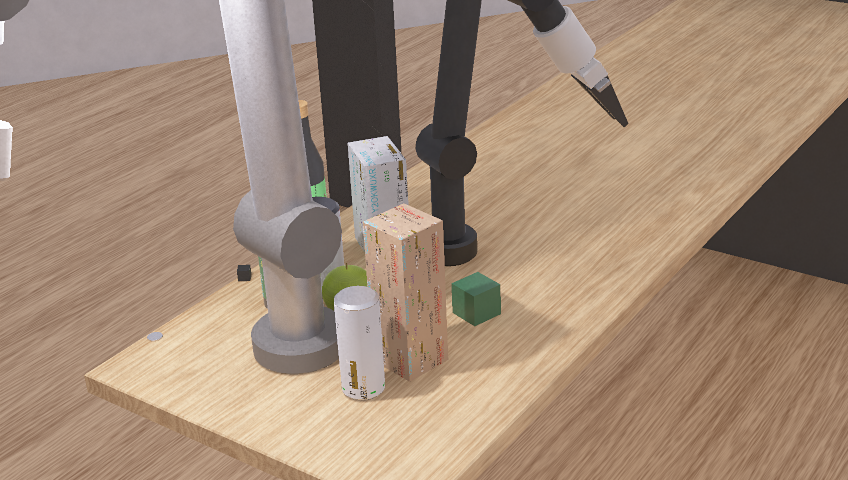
Measured from the camera, the farther of the box at (375,180) and the spot at pixel (73,185) is the spot at pixel (73,185).
The distance from the camera to the cube at (476,298) is 1.55 metres.
The depth of the spot at pixel (783,422) is 2.52 metres.
Comparing the can at (359,342) and the spot at pixel (253,279), the smaller distance from the camera belongs to the can at (359,342).
